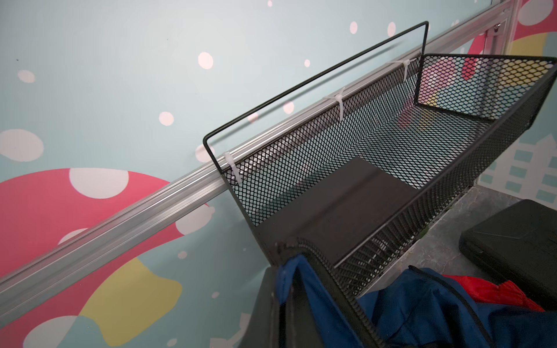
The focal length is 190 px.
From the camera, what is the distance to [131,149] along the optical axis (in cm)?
20.7

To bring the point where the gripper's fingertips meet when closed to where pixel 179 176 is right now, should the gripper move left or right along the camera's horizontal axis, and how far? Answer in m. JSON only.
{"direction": "left", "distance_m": 0.124}

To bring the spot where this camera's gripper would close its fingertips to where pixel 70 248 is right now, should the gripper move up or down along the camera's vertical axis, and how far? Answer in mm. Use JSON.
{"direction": "down", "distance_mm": 19}

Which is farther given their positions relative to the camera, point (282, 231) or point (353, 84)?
point (353, 84)

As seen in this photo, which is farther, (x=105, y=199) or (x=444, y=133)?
(x=444, y=133)

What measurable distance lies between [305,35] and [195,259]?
33.1cm

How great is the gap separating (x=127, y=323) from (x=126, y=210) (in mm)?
170

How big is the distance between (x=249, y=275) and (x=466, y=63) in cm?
45.0

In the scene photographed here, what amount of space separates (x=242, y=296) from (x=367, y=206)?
27.8cm

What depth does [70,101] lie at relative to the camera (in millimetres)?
175

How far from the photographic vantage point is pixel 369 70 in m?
0.33

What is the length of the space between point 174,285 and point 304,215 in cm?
21.7

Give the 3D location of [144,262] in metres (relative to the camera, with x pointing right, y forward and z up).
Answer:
(-0.174, 0.247, -0.111)

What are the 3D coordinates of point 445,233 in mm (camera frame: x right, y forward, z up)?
(434, 513, -159)

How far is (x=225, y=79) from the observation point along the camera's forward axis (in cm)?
23.2

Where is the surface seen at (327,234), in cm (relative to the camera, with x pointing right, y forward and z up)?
(4.5, 18.7, -5.9)

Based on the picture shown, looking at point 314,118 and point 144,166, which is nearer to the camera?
point 144,166

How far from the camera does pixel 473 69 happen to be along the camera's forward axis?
0.27 meters

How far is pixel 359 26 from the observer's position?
11.74 inches

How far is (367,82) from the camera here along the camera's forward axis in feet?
0.93

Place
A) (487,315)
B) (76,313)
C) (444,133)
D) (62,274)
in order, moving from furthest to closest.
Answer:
1. (487,315)
2. (444,133)
3. (76,313)
4. (62,274)

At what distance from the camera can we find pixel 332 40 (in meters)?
0.28

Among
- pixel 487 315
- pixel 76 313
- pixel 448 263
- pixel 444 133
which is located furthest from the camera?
pixel 448 263

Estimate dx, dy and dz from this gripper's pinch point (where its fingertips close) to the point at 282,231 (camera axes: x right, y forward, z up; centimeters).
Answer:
(0.1, 11.1, -1.2)

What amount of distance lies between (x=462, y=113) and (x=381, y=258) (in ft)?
0.93

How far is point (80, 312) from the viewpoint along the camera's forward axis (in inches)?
8.97

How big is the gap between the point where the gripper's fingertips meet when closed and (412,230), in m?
0.14
